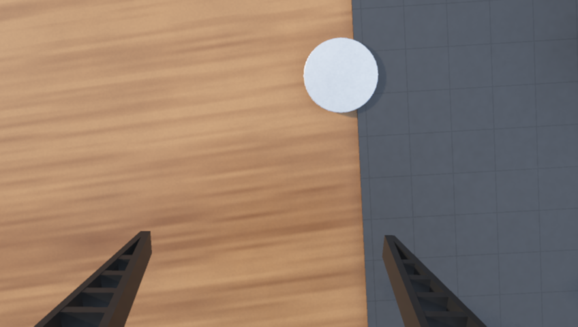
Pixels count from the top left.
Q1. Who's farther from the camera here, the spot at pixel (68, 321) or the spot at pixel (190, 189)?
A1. The spot at pixel (190, 189).

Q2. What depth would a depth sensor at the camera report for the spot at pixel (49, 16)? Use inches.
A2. 7.6 in.

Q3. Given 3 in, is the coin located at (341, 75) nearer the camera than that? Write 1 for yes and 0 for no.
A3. 0

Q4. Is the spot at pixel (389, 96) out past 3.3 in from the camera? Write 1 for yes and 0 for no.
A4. 1

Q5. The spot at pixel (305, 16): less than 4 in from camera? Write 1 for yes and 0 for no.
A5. 0

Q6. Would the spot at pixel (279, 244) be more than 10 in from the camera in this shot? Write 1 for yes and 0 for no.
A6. 0

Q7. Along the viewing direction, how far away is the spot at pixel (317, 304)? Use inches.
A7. 7.8 in.

